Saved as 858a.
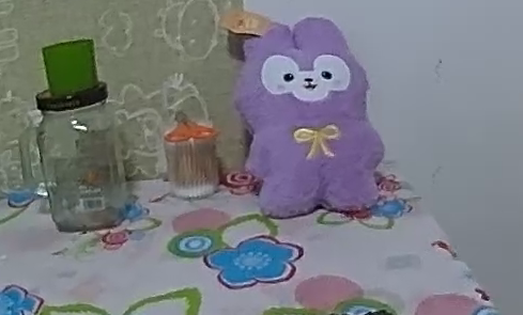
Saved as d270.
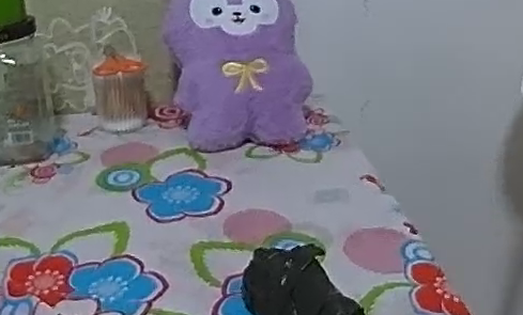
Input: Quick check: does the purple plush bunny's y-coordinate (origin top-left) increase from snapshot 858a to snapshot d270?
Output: no
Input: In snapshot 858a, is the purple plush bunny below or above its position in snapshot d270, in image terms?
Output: below
